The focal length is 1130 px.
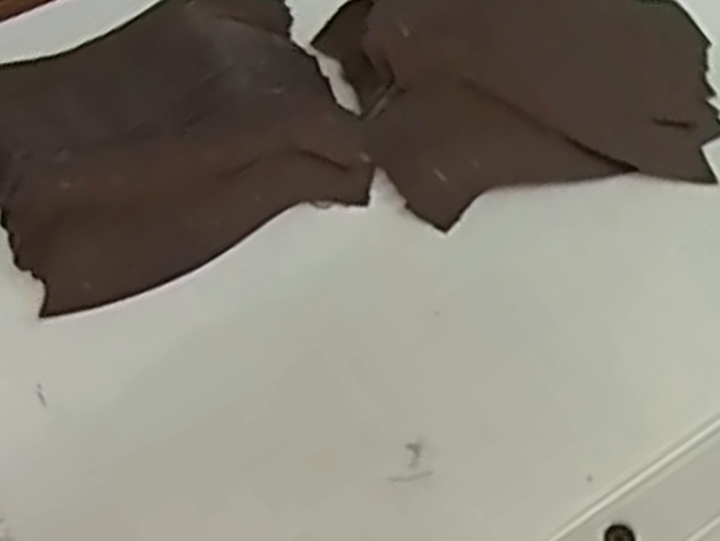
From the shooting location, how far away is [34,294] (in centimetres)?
50.6

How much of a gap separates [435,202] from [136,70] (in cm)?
15.9

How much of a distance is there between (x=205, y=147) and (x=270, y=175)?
0.108 ft

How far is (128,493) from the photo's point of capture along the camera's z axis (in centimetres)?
44.7

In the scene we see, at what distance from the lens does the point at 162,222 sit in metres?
0.512

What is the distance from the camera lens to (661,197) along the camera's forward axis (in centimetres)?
54.8

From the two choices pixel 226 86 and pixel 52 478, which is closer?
pixel 52 478

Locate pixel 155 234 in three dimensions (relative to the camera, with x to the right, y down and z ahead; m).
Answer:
(-0.092, -0.016, 0.510)

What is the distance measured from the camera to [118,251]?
19.96 inches

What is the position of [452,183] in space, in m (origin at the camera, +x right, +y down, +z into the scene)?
(0.044, -0.042, 0.546)

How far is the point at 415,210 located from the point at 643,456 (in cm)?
15.7

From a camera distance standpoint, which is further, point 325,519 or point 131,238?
point 131,238

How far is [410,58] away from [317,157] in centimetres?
6.6

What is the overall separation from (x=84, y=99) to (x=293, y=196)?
11.3 centimetres

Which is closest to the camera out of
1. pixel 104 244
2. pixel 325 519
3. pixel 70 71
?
pixel 325 519

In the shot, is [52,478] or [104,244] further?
[104,244]

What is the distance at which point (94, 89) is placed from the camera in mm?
549

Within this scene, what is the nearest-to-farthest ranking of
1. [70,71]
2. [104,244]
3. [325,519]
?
1. [325,519]
2. [104,244]
3. [70,71]

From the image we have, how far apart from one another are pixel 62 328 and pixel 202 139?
108 millimetres

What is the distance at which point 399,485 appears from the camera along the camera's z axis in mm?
461

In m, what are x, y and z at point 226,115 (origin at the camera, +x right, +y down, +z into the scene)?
(-0.063, -0.073, 0.532)

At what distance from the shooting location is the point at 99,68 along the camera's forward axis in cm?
56.1

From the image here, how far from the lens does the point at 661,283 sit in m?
0.517
